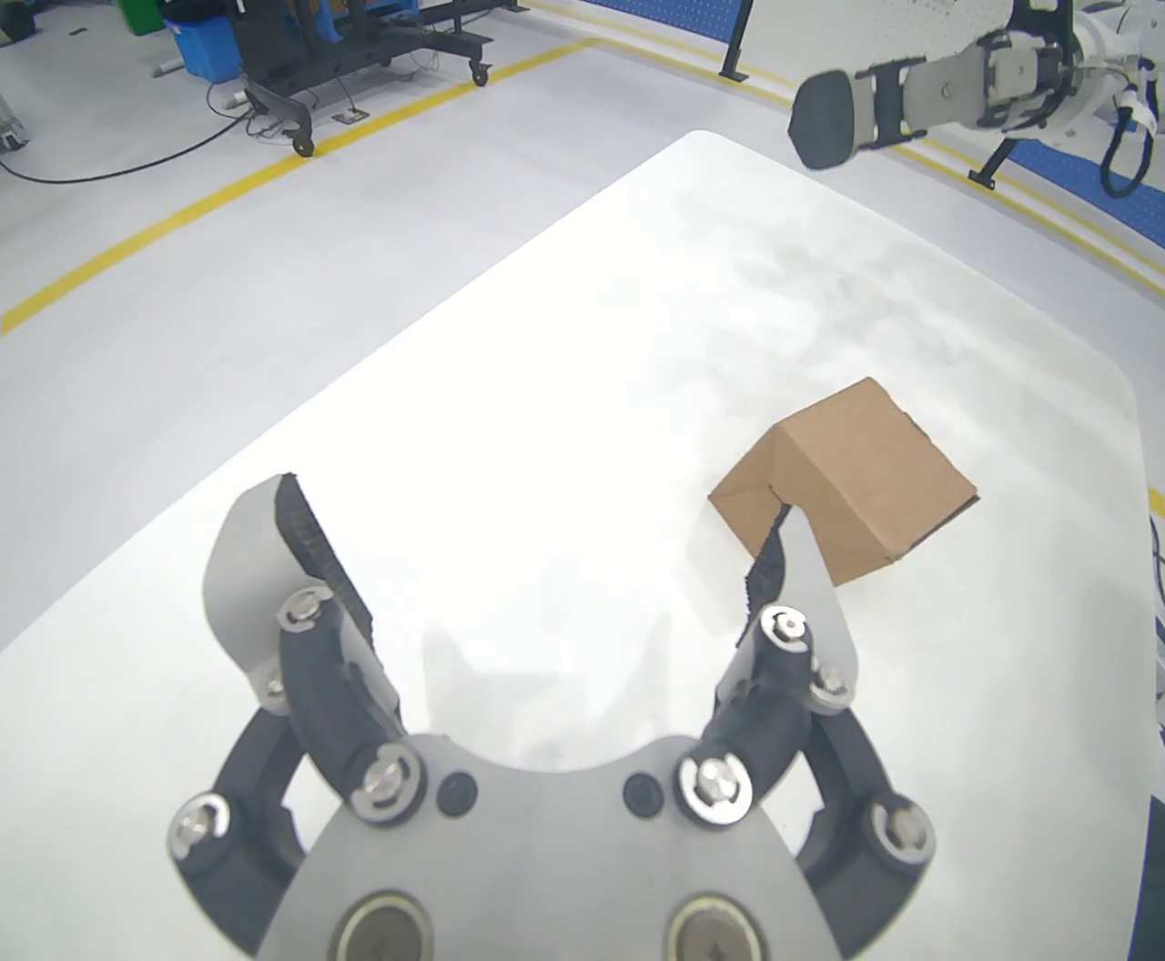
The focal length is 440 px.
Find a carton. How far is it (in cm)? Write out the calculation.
Pixel: (850, 479)
Endpoints: (784, 418), (893, 562)
Size in pixels = √((893 − 784)² + (562 − 418)²) = 181 px
True size ≈ 8.1 cm
Distance = focal length × true size / size in pixels = 440 × 8.1 / 181 = 19.7 cm
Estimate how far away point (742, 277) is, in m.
0.399
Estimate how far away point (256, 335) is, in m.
1.111
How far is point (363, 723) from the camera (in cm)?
6.7
